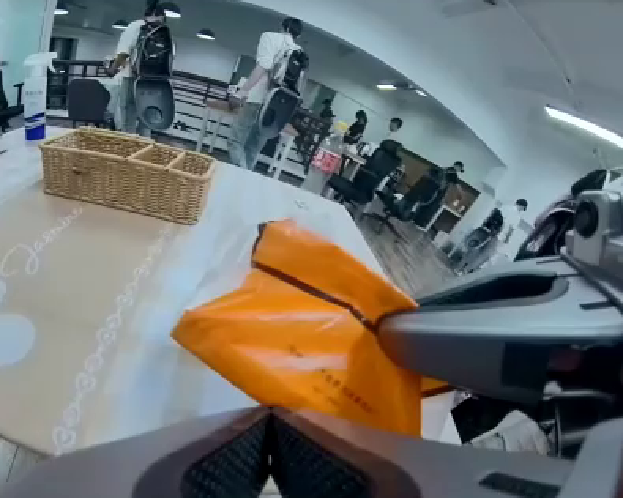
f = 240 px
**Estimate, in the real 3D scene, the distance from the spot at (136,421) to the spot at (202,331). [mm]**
Looks like 139 mm.

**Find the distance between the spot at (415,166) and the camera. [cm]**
The spot at (415,166) sits about 460.5 cm away.

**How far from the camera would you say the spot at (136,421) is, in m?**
It's roughly 0.126 m from the lens.

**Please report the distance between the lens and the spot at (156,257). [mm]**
Depth: 286 mm.

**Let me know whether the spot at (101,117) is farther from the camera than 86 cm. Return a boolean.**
True

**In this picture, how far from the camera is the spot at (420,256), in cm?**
It's roughly 364.6 cm from the lens.

